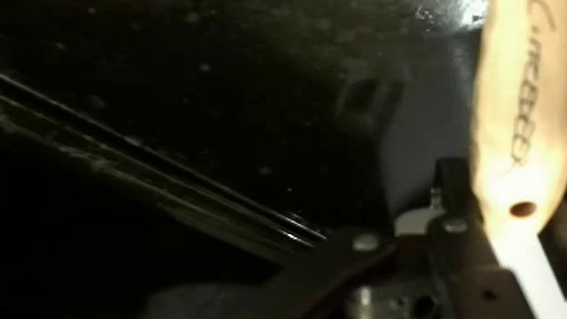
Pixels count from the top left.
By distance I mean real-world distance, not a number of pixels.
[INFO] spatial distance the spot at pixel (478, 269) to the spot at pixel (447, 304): 0.4 inches
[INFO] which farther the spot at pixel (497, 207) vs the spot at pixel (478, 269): The spot at pixel (497, 207)
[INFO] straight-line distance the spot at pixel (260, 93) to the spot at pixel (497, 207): 7.9 inches
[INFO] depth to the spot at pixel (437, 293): 4.2 inches
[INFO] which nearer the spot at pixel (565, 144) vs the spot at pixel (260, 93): The spot at pixel (565, 144)
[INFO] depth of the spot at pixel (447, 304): 3.7 inches
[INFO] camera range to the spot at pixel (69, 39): 11.9 inches
